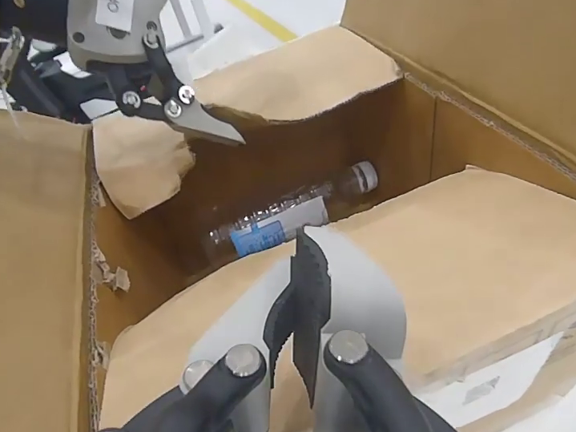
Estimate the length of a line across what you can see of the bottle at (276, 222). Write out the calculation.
Physical size ≈ 17.9 cm
Opposite edges: (207, 254), (377, 176)
Size in the image = √((377 - 207)² + (254 - 176)²) = 187 px
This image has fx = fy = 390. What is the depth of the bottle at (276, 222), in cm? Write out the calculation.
Distance = focal length · physical size / size in the image = 390 · 17.9 / 187 = 37.3 cm
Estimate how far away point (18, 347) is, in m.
0.162
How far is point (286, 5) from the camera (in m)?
2.593
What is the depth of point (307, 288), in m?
0.109
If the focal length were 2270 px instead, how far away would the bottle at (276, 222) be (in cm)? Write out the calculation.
Distance = focal length · physical size / size in the image = 2270 · 17.9 / 187 = 217.3 cm
